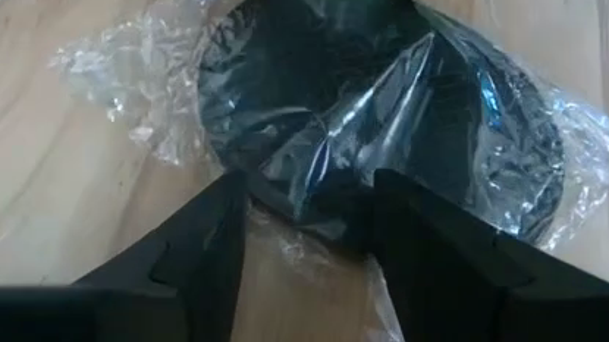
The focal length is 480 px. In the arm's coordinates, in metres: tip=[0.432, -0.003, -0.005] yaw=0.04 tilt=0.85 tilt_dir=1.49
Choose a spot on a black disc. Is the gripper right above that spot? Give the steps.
Black disc: pixel (347, 91)
Spot straight below the gripper: (314, 195)
Offset right in the image ≈ 0.009 m
Offset up in the image ≈ 0.028 m
Image right, in the arm's axes = (cos(yaw), sin(yaw)) = (cos(0.04), sin(0.04)) = (0.999, 0.040)
Image up, in the arm's axes = (-sin(yaw), cos(yaw)) = (-0.040, 0.999)
Move = offset right × image right + offset up × image up = 0.009 × (0.999, 0.040) + 0.028 × (-0.040, 0.999) = (0.008, 0.028) m
Goal = tip + move = (0.432, -0.003) + (0.008, 0.028) = (0.440, 0.025) m
Length of the move = √(0.008² + 0.028²) = 0.029 m
Lined up (within 0.02 m)? 0.029 ≥ 0.02, so no
